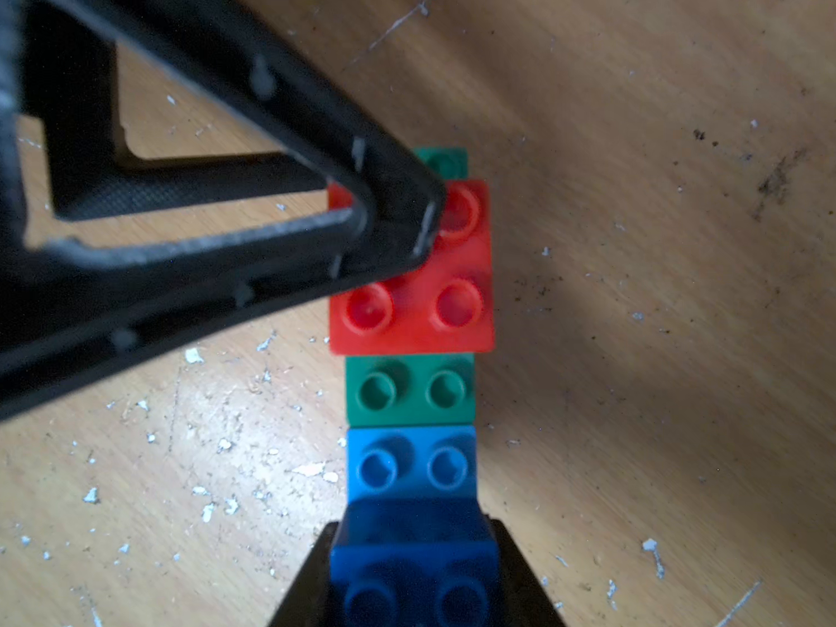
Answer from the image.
For the tool tip to get to the green toy block located at (409,390), move it 0.2 cm right, 3.7 cm up and 0.9 cm forward.
